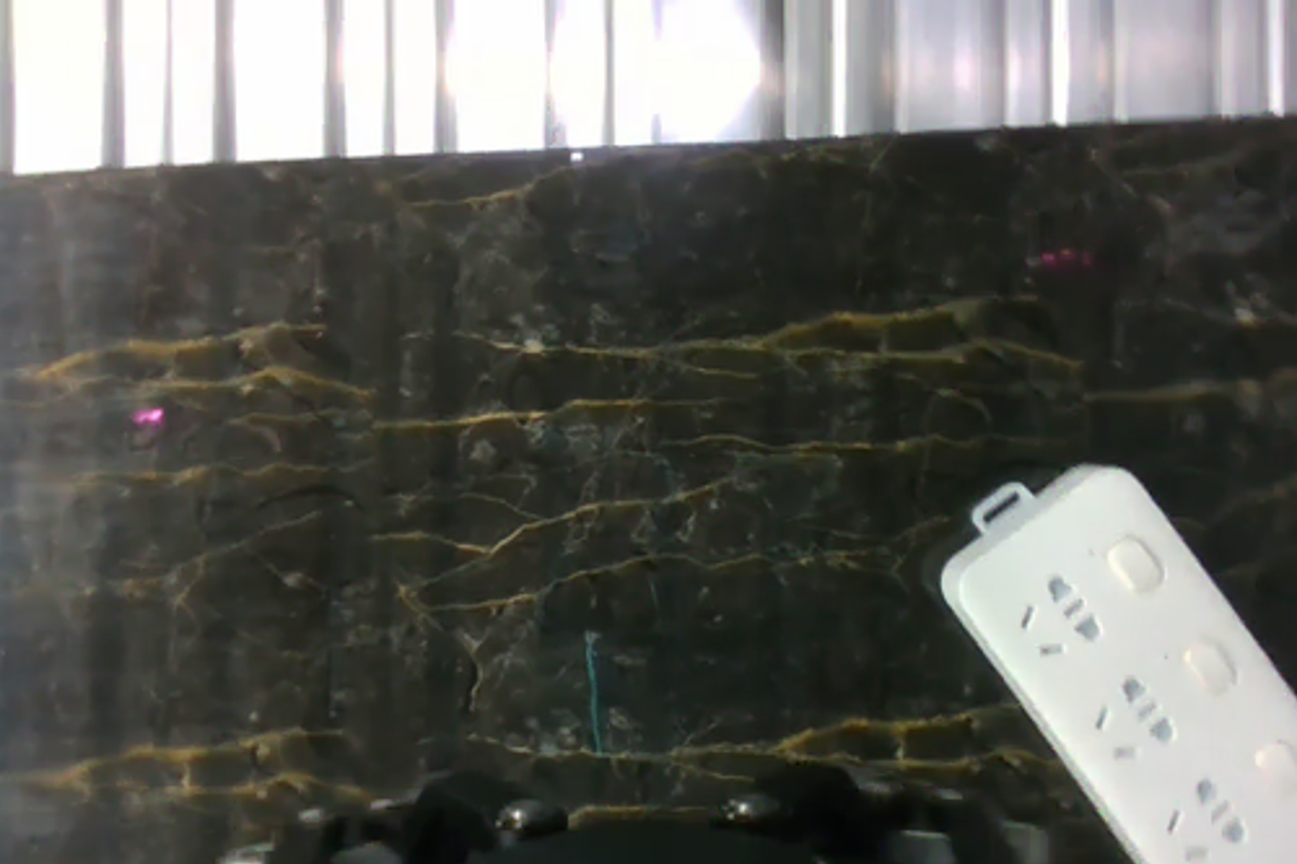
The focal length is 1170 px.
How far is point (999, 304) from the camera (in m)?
0.427
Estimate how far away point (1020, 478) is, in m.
0.427
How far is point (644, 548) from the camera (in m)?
0.425
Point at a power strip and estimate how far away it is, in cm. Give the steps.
Location: (1093, 608)
Edges: (1094, 806), (1277, 674)
Size in pixels = sqrt((1277 - 1094)^2 + (806 - 674)^2) = 226 px
Real size: about 7.6 cm
Distance from the camera = focal length * real size / size in pixels = 1170 * 7.6 / 226 = 39.3 cm
